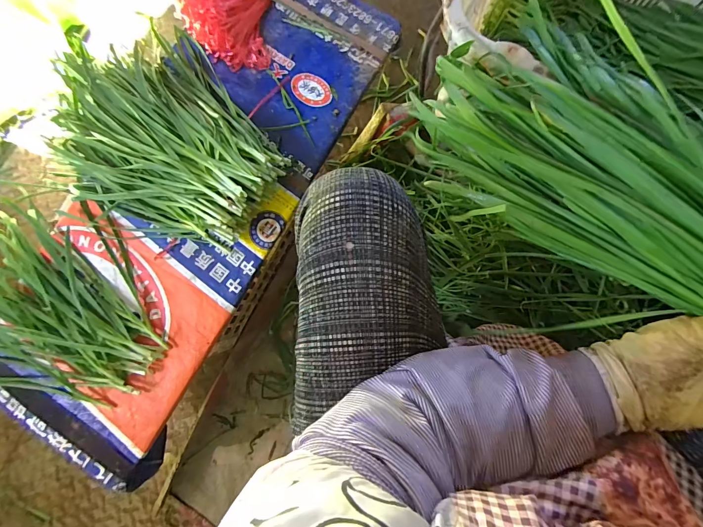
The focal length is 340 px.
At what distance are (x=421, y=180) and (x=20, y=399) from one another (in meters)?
0.747

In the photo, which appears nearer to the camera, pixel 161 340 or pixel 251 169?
pixel 251 169

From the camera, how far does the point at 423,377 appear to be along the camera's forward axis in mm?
250

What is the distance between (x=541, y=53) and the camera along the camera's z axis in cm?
37.1

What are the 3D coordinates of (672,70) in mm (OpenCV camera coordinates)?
(559, -336, 592)

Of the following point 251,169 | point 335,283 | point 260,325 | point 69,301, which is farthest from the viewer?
point 260,325

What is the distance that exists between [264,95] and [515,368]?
49.7 cm

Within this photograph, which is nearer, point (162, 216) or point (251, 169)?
point (251, 169)

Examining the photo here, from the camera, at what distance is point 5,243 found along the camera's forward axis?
519mm

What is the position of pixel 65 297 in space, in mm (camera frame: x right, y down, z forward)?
(-407, 48, 483)

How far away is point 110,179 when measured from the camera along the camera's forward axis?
0.495 meters

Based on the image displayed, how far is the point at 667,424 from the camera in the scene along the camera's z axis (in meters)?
0.249

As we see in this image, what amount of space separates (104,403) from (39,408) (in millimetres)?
103

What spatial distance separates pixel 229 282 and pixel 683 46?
0.867 metres

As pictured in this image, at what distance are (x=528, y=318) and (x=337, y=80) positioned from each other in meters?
0.463

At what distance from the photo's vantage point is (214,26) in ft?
1.605

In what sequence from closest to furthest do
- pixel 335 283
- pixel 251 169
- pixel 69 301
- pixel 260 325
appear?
pixel 335 283 → pixel 251 169 → pixel 69 301 → pixel 260 325

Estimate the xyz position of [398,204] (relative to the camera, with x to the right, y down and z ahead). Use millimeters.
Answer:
(37, -46, 268)

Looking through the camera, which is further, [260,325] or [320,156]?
[260,325]

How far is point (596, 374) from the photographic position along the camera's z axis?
0.855ft

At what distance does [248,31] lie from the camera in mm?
508

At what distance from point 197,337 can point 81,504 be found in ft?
1.900

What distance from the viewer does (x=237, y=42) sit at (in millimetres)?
499
